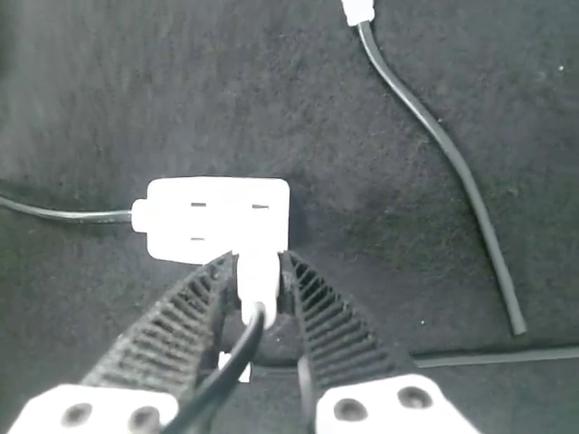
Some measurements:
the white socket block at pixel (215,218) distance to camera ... 5.4 inches
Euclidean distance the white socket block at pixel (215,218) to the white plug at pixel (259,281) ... 1.2 inches
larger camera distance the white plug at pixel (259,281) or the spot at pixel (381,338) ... the white plug at pixel (259,281)
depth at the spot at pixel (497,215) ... 5.8 inches
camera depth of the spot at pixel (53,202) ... 6.5 inches
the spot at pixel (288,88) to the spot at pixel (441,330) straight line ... 4.2 inches
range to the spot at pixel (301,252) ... 6.2 inches
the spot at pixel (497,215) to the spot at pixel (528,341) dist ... 1.9 inches
